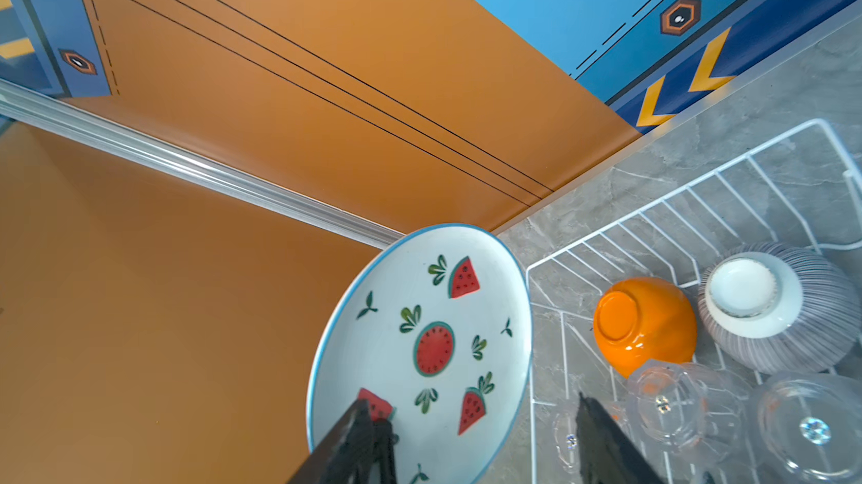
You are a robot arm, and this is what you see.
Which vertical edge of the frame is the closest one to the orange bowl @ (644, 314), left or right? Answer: right
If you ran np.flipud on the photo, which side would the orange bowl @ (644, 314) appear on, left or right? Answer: right
